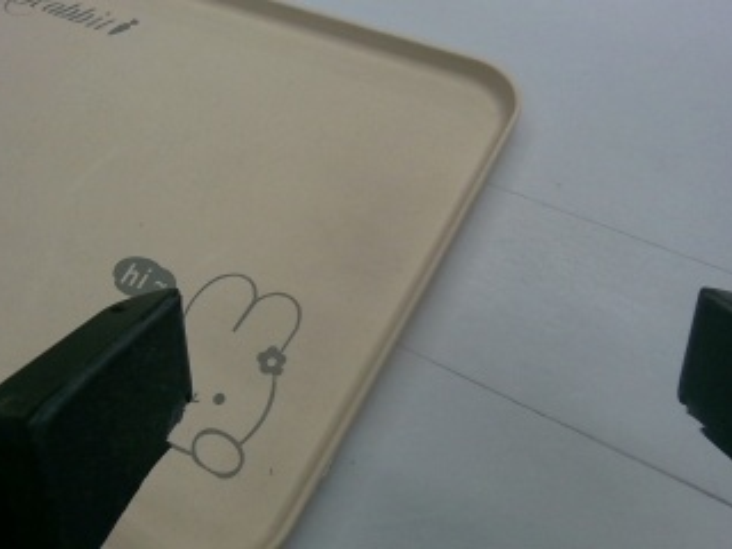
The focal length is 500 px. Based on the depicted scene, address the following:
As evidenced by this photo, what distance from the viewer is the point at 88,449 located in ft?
0.211

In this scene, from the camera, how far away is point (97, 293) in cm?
22.1

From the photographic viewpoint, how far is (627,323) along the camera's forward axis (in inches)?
7.73

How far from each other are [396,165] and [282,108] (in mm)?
75

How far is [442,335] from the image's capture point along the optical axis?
199 millimetres

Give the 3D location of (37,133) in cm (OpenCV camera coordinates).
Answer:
(-17.8, -7.6, 27.5)

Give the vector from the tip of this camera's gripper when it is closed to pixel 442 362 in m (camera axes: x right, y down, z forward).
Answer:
(0.017, 0.028, 0.082)

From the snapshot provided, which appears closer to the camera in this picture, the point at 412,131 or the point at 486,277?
the point at 486,277

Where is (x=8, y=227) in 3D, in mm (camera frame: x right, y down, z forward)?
(-171, -22, 243)

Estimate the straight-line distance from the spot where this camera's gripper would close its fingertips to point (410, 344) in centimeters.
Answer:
8.9

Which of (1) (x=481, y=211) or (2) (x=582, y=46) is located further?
(2) (x=582, y=46)

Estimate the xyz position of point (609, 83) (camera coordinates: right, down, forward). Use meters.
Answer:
(0.133, -0.104, 0.264)

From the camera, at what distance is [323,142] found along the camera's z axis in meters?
0.255

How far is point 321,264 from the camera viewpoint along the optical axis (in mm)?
220

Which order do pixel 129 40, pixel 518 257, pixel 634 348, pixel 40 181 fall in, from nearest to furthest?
pixel 634 348 → pixel 518 257 → pixel 40 181 → pixel 129 40

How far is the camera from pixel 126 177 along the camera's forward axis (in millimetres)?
253

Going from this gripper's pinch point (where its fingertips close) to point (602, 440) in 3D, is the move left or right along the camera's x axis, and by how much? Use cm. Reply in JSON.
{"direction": "right", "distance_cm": 7.2}

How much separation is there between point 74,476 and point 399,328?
5.65 inches

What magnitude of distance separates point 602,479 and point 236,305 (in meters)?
0.155

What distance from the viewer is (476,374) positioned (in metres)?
0.191

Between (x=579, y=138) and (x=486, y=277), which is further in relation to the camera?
(x=579, y=138)

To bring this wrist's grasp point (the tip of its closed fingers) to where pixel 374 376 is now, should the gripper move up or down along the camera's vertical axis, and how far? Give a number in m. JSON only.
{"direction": "down", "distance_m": 0.032}

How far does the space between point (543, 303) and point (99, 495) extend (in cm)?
17.6

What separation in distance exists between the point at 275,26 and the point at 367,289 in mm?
192

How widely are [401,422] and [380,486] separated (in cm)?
2.3

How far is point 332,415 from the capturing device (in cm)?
18.6

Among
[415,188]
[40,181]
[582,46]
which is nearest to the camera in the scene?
[415,188]
